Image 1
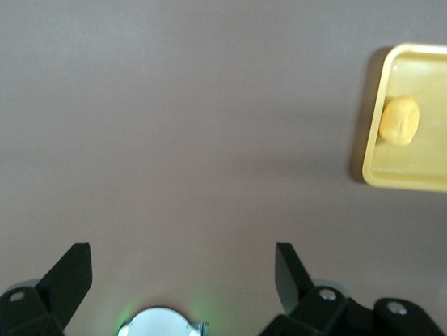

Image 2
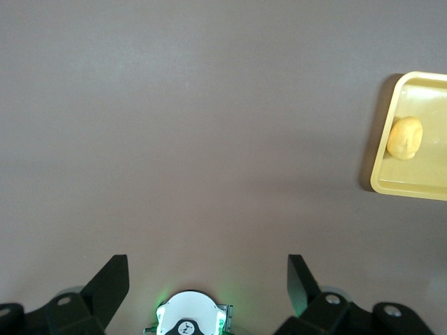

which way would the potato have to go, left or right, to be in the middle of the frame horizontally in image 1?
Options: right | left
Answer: left
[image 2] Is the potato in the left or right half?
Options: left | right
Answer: right
